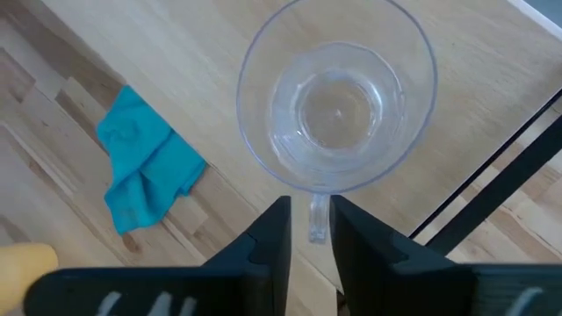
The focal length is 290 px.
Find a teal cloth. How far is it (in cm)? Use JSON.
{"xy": [156, 165], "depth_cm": 35.9}
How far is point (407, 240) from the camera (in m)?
0.070
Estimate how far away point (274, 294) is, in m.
0.057
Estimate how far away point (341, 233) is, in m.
0.089
